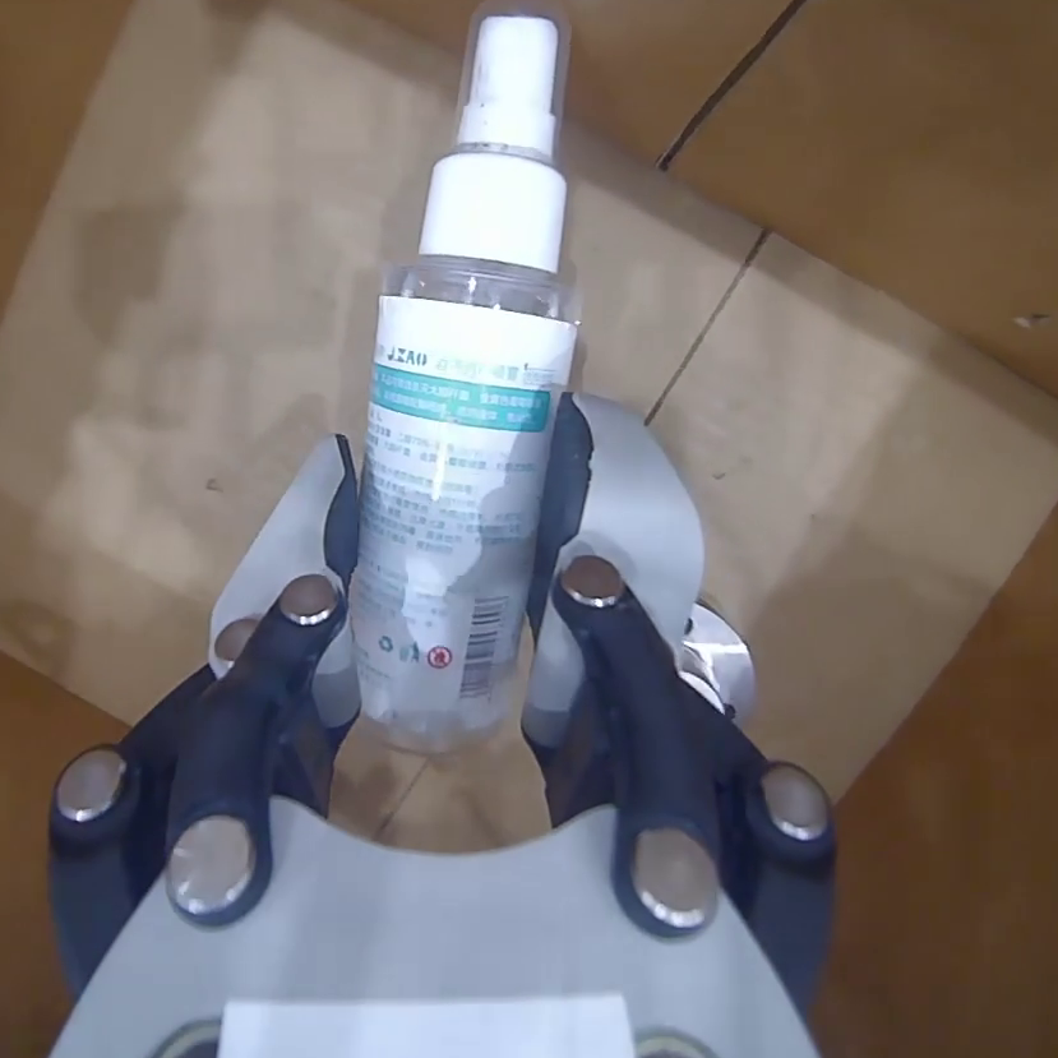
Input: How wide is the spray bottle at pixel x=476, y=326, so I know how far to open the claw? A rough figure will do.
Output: About 4 cm across.
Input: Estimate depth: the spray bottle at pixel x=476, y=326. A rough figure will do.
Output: Its depth is about 11 cm.
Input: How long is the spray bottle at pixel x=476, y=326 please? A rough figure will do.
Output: Roughly 15 cm at its longest.
